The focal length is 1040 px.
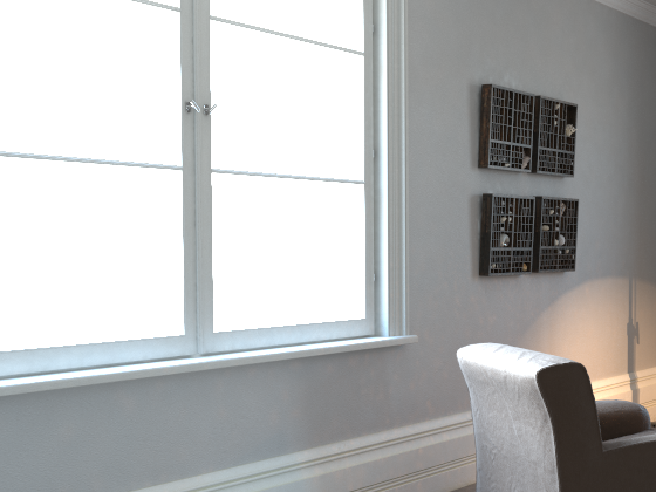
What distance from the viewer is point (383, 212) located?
4.65 meters

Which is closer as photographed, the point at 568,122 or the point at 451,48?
the point at 451,48

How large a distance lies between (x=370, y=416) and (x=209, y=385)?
1047 millimetres

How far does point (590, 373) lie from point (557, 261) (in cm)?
91

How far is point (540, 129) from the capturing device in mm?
5730

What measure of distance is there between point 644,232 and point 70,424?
4.89 m

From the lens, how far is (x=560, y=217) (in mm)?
5898

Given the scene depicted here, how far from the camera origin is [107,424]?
11.0 ft

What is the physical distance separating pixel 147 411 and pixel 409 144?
6.38 feet

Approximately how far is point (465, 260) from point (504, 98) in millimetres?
858

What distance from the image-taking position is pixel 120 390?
3.39 m

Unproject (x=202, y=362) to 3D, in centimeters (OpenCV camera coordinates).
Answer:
(-44, 41, 361)

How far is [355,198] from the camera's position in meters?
4.74

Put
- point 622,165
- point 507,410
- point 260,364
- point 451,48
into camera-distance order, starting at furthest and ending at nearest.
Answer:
1. point 622,165
2. point 451,48
3. point 260,364
4. point 507,410

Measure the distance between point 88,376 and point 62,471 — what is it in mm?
312

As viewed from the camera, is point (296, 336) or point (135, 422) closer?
point (135, 422)

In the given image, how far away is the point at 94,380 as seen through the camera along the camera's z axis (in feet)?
10.6

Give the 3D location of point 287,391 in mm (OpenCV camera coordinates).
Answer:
(-160, 578, 4089)

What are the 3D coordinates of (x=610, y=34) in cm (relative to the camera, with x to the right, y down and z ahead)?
(174, -130, 665)

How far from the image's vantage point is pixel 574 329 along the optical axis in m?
6.22

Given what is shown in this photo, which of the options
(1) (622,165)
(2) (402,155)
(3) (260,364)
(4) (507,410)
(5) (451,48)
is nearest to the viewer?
(4) (507,410)

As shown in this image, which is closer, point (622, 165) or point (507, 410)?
point (507, 410)

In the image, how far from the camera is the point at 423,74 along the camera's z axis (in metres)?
4.91
